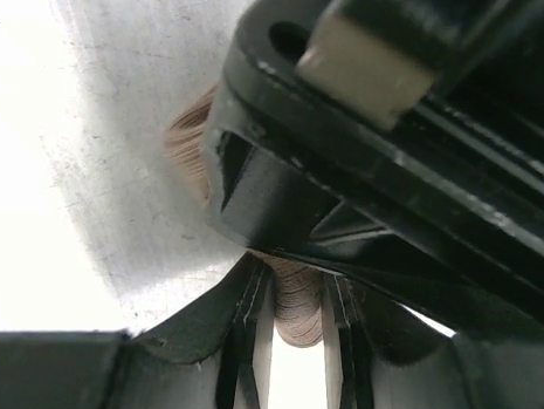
Q: In this image, which is closer: the spot at pixel 81,61 or the spot at pixel 442,122? Answer in JSON.
A: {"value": "spot at pixel 442,122"}
Q: Taking depth into account, what's the distance between the spot at pixel 136,319 and the spot at pixel 442,122? I need it in centimeters. A rough figure will do. Answer in JSON.
A: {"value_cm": 12}
Q: depth of the spot at pixel 11,215
I need it in centimeters. A rough figure will do. Answer in JSON.
A: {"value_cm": 12}
